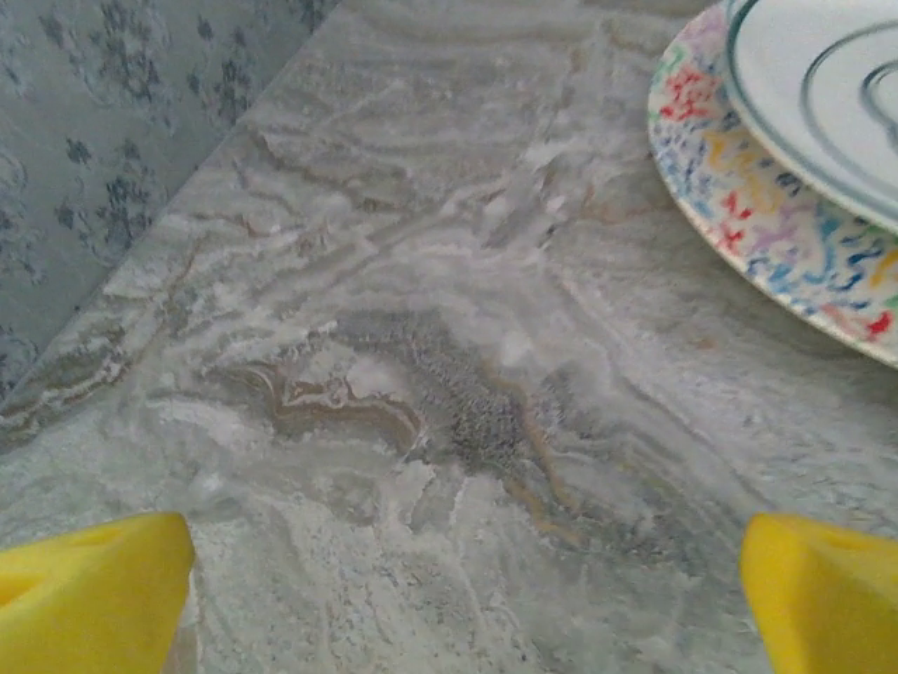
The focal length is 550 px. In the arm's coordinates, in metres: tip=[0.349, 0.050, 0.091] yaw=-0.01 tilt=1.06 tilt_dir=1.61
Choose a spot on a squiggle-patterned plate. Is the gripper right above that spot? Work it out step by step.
Squiggle-patterned plate: pixel (824, 263)
Spot straight below the gripper: (485, 615)
Error right in the picture ~ 0.121 m
Error up in the picture ~ 0.105 m
Picture right, in the arm's axes = (cos(yaw), sin(yaw)) = (cos(-0.01), sin(-0.01)) = (1.000, -0.010)
Picture up, in the arm's axes = (-sin(yaw), cos(yaw)) = (0.010, 1.000)
Move = error right * picture right + error up * picture up = 0.121 * (1.000, -0.010) + 0.105 * (0.010, 1.000) = (0.122, 0.104) m
New position = tip + move = (0.349, 0.050) + (0.122, 0.104) = (0.471, 0.154) m
Length of the move = sqrt(0.122**2 + 0.104**2) = 0.160 m
Lined up (within 0.02 m)? 0.160 >= 0.02, so no
